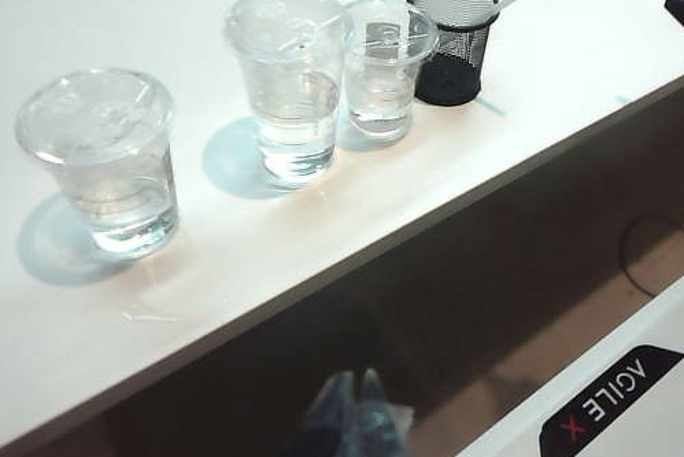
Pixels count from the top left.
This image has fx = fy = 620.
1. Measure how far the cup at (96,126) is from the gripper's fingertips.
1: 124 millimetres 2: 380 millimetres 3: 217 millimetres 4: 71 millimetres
2: 380 millimetres
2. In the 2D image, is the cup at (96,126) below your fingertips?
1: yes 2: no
2: no
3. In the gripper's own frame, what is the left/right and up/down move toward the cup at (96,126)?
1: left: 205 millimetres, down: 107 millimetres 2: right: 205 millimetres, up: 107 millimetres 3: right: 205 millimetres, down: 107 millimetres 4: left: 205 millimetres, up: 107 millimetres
1: left: 205 millimetres, down: 107 millimetres
